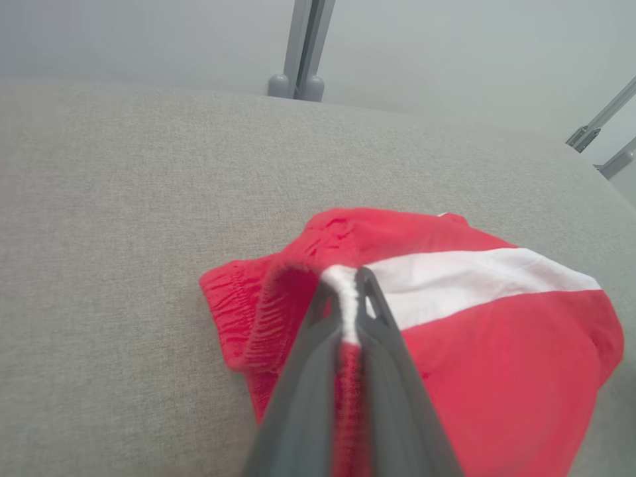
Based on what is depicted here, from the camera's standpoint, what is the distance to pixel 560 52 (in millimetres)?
736

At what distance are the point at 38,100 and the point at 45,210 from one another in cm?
12.7

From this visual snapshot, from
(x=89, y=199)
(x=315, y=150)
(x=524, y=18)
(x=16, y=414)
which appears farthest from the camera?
(x=524, y=18)

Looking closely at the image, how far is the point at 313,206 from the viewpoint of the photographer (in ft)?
0.865

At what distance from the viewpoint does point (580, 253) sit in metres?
0.336

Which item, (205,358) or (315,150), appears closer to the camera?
(205,358)

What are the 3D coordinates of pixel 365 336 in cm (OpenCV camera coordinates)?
(1.1, 2.3, 7.6)

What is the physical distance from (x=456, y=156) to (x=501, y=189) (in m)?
0.067

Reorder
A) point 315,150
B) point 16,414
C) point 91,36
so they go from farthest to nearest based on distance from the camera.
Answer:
point 91,36 > point 315,150 > point 16,414

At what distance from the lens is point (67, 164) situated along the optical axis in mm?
235

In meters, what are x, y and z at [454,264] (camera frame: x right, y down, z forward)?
(0.084, 0.016, 0.189)

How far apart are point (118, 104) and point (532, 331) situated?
0.372 m

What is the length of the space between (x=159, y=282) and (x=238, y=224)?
63mm

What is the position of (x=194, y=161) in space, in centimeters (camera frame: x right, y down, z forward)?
(-9.5, -6.0, 26.4)

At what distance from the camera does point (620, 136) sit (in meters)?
0.947

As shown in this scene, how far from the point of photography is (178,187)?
24.3 cm

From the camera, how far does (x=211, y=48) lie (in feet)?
1.879

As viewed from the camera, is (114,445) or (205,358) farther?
(205,358)

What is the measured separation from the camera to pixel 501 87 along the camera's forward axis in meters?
0.786

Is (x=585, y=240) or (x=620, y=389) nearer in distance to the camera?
(x=620, y=389)

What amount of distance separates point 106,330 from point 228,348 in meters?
0.070

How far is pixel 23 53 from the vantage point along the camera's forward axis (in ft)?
1.653

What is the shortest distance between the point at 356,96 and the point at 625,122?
93.6cm
